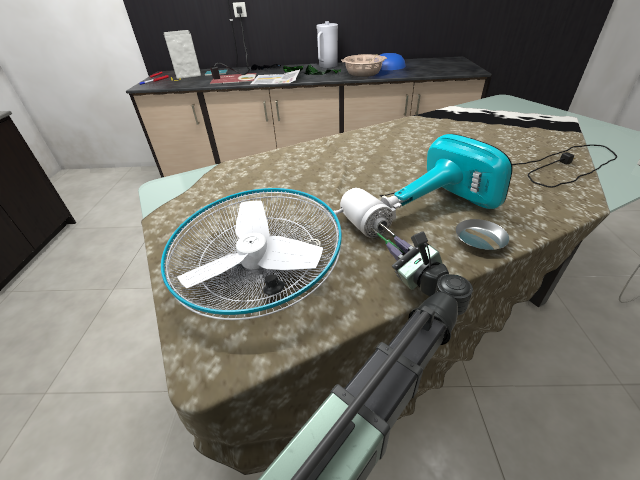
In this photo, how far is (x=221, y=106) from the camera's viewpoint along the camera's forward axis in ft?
7.386

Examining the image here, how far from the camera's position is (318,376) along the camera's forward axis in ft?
2.338

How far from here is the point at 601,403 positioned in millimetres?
1289

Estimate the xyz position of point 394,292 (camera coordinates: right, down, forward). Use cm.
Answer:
(17.7, 12.5, 79.0)

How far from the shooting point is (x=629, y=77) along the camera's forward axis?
2.600 metres

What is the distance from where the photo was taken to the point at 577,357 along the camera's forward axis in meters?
1.440

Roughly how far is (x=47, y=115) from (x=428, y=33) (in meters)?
3.154

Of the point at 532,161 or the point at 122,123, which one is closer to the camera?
the point at 532,161

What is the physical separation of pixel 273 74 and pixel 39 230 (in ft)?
6.023

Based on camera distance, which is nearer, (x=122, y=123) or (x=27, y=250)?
(x=27, y=250)

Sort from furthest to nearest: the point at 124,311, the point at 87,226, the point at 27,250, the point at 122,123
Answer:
the point at 122,123
the point at 87,226
the point at 27,250
the point at 124,311

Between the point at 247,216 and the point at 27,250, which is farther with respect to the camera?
the point at 27,250

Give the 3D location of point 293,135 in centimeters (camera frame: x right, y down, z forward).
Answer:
(-18.9, -74.7, 237.5)

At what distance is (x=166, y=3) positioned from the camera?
7.564 ft

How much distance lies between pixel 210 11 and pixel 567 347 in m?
2.925

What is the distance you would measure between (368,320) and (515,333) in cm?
117.2

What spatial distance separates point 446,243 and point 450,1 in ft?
7.259

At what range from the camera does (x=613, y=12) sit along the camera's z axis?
233.7 cm

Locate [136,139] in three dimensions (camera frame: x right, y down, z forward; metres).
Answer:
(-1.626, -0.891, 2.946)

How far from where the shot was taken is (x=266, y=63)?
2.538 m

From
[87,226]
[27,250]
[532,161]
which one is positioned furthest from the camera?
[87,226]

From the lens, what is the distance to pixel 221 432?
25.73 inches

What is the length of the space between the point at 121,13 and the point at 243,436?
114.17 inches
